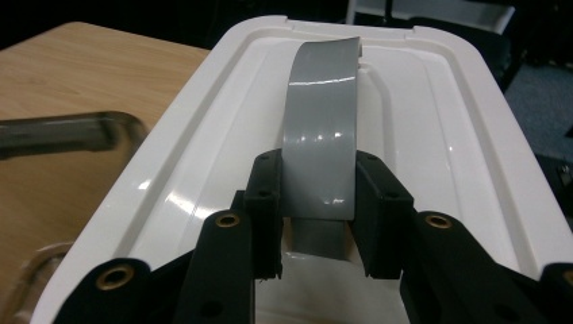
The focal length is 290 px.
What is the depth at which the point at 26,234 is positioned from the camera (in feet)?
0.910

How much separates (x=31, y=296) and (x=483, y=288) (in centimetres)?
32.0

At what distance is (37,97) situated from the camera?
42.9 cm

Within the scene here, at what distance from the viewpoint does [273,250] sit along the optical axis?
76mm

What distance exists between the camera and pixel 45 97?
1.408 feet

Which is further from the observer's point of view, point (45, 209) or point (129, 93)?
point (129, 93)

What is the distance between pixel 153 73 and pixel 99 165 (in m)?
0.206

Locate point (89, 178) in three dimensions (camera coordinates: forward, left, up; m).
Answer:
(0.325, 0.219, -0.019)

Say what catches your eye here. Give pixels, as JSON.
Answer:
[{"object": "white lid", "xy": [438, 127]}]

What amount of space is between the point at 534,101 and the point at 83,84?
7.687ft

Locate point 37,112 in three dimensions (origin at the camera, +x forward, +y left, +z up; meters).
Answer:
(0.405, 0.346, 0.068)

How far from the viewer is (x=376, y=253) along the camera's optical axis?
0.077 metres

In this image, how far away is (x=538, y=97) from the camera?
1.863 metres

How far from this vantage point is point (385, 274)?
79 millimetres

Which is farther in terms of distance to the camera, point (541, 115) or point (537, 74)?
point (537, 74)

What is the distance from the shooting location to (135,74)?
1.560ft

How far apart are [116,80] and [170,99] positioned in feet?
0.368

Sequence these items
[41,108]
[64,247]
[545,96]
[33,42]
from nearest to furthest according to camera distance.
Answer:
[64,247] → [41,108] → [33,42] → [545,96]
